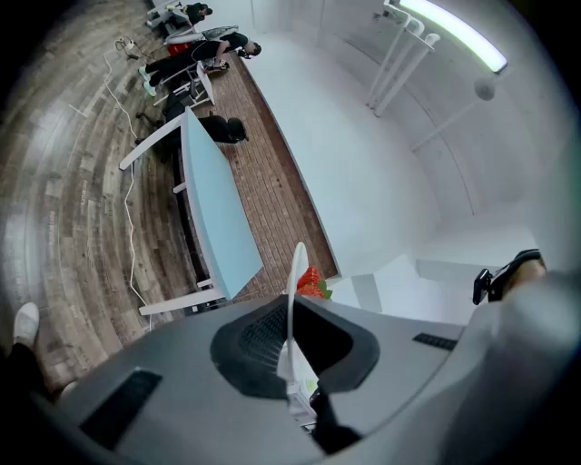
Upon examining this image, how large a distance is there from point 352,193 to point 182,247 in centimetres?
181.4

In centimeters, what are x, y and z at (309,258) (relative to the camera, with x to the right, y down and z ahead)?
(18.5, 27.6, 134.7)

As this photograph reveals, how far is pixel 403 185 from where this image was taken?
1.30 meters

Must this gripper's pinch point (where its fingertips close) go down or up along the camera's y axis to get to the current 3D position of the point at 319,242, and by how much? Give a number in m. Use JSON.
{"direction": "down", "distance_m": 0.060}

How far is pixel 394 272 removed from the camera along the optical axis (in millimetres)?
1025

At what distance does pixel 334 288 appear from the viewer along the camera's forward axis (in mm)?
1143

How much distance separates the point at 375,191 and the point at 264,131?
142.8 cm

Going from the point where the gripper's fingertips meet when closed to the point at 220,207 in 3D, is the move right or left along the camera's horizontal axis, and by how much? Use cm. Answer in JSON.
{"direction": "left", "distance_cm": 42.9}

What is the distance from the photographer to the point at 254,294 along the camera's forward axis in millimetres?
1300

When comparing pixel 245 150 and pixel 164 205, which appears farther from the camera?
pixel 245 150

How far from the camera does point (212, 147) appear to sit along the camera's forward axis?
93.7 centimetres

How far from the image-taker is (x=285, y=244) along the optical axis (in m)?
1.34

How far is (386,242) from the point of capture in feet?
4.10

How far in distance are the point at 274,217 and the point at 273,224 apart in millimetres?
74

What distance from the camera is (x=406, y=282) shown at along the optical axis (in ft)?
3.40

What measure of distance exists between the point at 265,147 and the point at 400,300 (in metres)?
2.12

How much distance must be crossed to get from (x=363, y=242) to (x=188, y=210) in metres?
1.89

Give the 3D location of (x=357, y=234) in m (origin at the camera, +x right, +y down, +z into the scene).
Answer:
(0.640, 0.037, 1.240)

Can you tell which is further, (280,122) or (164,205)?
(280,122)

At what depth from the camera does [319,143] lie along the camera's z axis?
1280 millimetres

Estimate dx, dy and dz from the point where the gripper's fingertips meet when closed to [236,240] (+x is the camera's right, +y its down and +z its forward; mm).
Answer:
(-360, 7, 743)

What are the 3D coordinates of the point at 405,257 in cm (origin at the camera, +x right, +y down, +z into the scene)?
(106.8, 24.9, 104.7)

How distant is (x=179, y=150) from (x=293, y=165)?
1518mm

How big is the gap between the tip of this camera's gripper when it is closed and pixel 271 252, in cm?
124.9
